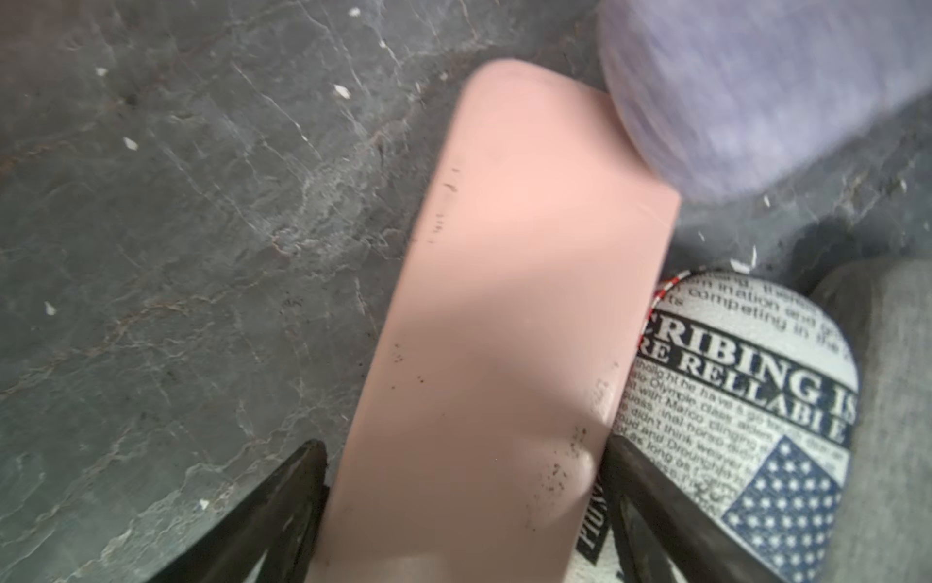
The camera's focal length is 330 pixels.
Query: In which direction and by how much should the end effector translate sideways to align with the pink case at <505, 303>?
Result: 0.4 in right
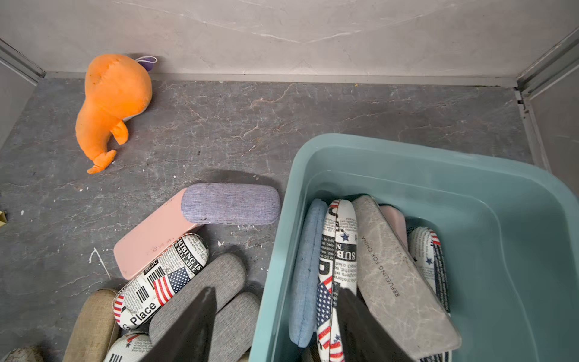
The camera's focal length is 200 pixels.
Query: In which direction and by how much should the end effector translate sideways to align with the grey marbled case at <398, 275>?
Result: 5.1 in right
